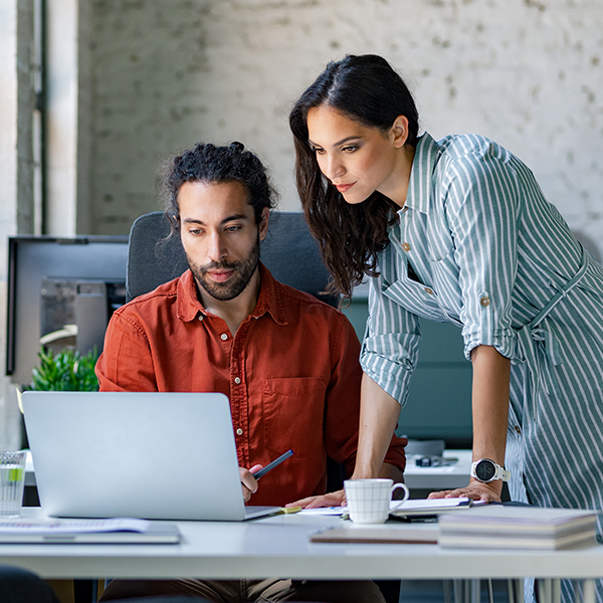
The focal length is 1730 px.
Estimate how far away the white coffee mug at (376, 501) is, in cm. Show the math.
Endpoints: (345, 496), (408, 496)
Physical size: about 10.8 cm
Apparent size = 408 - 345 = 63 px
Distance from the camera = focal length * physical size / apparent size = 1730 * 10.8 / 63 = 296.6 cm
